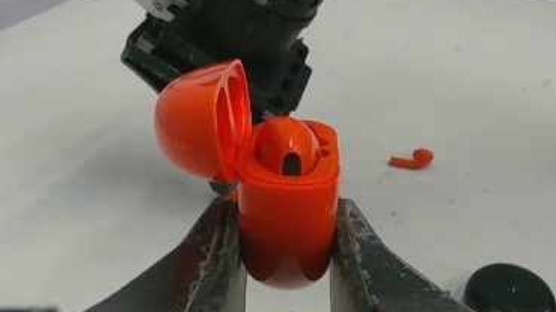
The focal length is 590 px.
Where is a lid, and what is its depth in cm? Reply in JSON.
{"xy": [204, 116], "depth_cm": 11.6}
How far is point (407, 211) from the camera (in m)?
0.406
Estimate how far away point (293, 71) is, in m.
0.365
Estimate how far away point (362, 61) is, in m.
0.578
